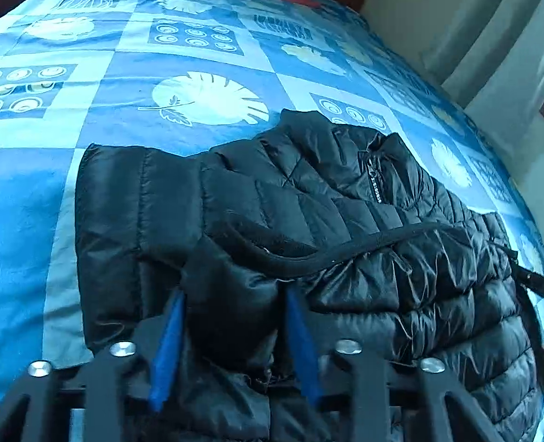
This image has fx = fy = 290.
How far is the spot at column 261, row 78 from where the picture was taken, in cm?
I'd say 39.0cm.
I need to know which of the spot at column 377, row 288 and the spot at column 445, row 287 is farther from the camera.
The spot at column 445, row 287 sits farther back.
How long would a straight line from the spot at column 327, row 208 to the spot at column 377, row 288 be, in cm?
roughly 6.1cm
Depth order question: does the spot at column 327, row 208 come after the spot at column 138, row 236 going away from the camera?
yes
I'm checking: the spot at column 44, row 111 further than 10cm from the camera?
yes
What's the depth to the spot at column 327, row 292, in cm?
The depth is 14.7cm.
